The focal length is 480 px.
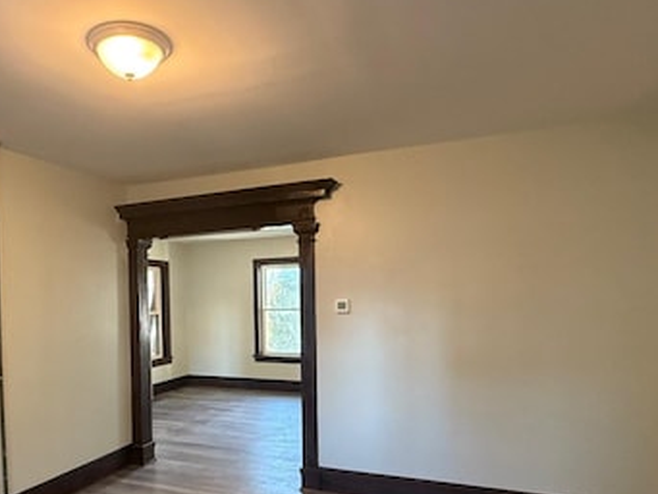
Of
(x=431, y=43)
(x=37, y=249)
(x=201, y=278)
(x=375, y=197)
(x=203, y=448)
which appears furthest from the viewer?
(x=201, y=278)

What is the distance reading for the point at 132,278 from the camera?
405 centimetres

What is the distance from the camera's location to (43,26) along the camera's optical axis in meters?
1.72

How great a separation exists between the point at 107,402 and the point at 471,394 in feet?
9.18

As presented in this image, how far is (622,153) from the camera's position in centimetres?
337

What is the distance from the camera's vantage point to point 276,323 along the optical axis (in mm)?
7843

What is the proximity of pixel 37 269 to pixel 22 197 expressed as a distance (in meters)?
0.50

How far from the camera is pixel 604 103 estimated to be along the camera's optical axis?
314 centimetres

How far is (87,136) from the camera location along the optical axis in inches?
112

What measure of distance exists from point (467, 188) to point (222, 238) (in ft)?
16.4

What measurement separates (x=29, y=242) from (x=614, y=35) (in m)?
3.32

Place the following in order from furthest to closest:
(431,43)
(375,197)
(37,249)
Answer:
(375,197), (37,249), (431,43)

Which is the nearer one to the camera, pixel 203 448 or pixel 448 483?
pixel 448 483

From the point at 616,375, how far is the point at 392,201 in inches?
68.3

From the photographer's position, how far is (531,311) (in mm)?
3408

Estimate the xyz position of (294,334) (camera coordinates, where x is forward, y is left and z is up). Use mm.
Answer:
(7779, 620, -1462)

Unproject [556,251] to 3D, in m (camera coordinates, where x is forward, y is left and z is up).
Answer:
(3.41, -1.35, -0.08)

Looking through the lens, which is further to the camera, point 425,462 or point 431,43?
point 425,462

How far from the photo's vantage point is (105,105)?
2.44 metres

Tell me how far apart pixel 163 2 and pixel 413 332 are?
2604 mm

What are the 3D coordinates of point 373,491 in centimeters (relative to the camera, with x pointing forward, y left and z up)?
(345, -30, -179)

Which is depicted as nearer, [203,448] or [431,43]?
[431,43]

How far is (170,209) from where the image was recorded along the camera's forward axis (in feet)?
13.0
